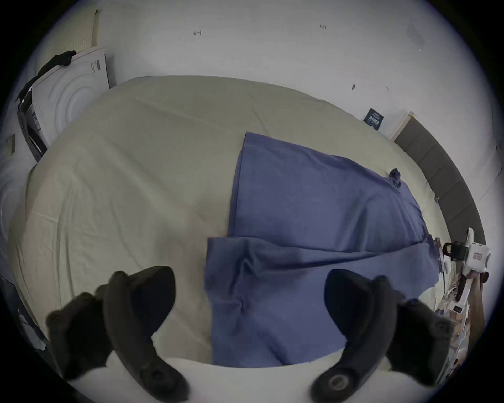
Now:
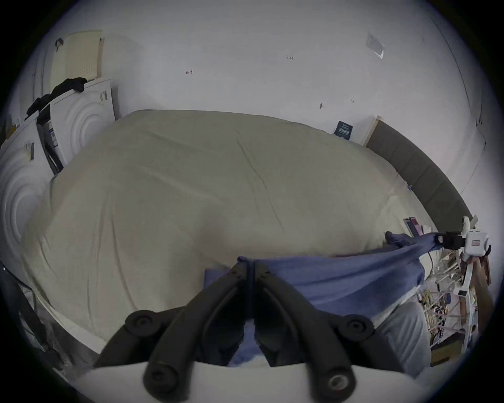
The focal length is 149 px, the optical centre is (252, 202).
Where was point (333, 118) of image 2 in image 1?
[365, 104]
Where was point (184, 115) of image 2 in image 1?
[187, 79]
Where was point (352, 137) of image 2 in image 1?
[381, 128]
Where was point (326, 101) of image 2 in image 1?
[359, 83]
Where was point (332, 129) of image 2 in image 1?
[362, 116]
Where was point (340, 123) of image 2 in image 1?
[371, 110]
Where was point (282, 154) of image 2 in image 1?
[317, 138]
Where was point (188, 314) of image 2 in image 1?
on the gripper
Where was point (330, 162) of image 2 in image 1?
[371, 158]
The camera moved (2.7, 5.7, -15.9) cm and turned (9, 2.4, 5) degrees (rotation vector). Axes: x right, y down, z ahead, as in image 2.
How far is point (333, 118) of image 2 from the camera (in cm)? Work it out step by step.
Same point in image 1: (365, 104)
Lens distortion: too large to triangulate
Estimated depth ≈ 98.8 cm
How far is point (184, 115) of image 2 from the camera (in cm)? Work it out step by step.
Same point in image 1: (187, 79)
Lens distortion: too large to triangulate
Estimated depth ≈ 69.8 cm
